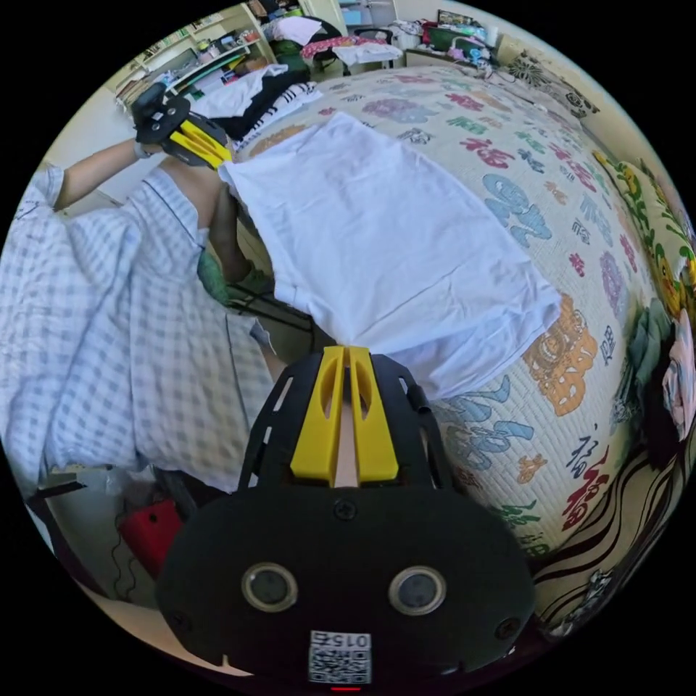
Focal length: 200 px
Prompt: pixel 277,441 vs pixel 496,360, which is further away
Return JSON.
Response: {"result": "pixel 496,360"}

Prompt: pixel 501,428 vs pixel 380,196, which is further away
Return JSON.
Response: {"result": "pixel 380,196"}

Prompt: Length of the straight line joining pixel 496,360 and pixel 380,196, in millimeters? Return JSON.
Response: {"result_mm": 277}

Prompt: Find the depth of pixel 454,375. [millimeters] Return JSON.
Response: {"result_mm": 218}

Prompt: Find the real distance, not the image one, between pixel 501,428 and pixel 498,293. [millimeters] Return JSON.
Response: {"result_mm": 174}

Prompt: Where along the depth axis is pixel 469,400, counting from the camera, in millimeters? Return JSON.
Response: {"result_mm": 222}

